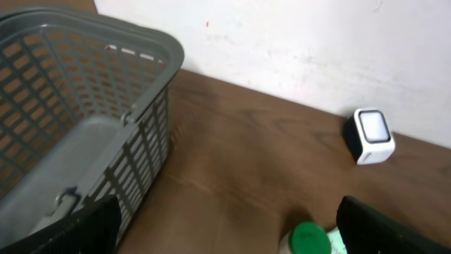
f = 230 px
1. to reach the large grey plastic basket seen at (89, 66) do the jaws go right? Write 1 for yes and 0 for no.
0
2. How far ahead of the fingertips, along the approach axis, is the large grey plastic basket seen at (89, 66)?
35.8 cm.
